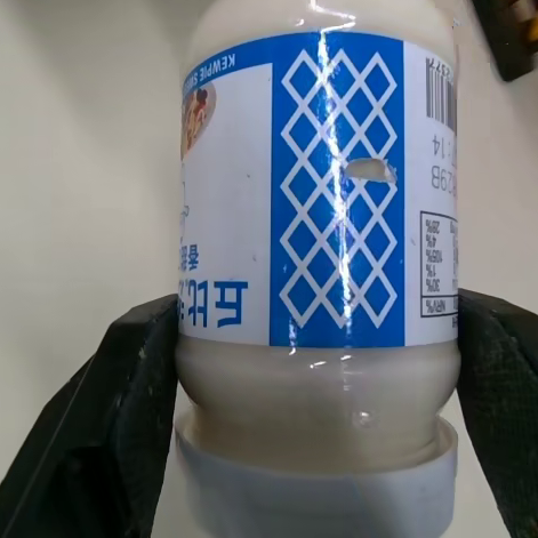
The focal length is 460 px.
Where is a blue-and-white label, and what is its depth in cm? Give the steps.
Location: (305, 255)
Edges: (318, 33), (318, 346)
Size in the image = 346 - 33 = 313 px
True size: about 5.0 cm
Depth = focal length * true size / size in the image = 460 * 5.0 / 313 = 7.3 cm
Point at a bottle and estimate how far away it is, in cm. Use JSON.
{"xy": [318, 354], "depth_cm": 6.8}
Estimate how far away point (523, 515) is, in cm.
6.7
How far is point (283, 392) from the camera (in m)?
0.069
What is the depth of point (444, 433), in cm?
8.0
